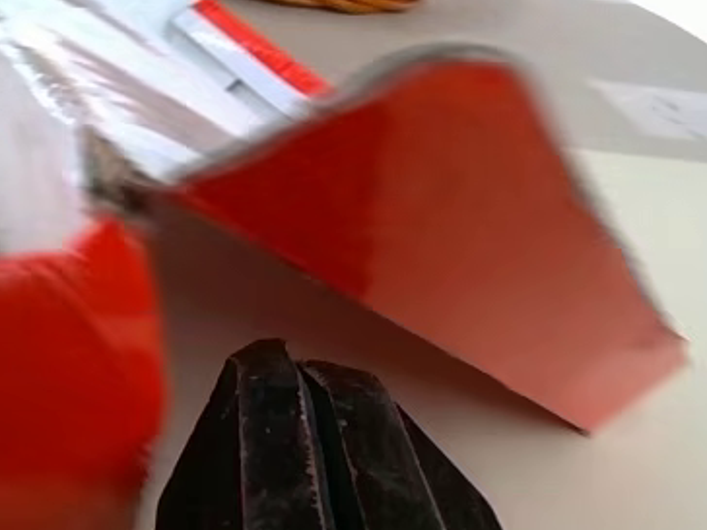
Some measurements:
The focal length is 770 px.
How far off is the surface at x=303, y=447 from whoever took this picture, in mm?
approximately 68mm
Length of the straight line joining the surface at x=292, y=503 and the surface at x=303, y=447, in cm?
approximately 0.7cm
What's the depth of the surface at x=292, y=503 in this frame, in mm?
approximately 62mm
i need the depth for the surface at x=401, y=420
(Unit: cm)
approximately 7.6cm
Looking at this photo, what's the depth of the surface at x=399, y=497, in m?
approximately 0.066m
